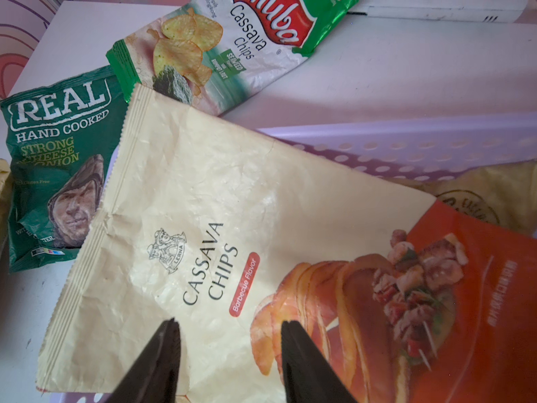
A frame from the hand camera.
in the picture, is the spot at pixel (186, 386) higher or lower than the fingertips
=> lower
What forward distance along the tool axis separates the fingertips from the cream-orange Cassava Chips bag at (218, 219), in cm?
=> 7.7
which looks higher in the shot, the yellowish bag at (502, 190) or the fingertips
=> the yellowish bag at (502, 190)
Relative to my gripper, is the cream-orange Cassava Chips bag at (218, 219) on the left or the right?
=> left
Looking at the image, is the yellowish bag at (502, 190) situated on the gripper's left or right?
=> right
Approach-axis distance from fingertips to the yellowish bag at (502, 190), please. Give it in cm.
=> 5.9
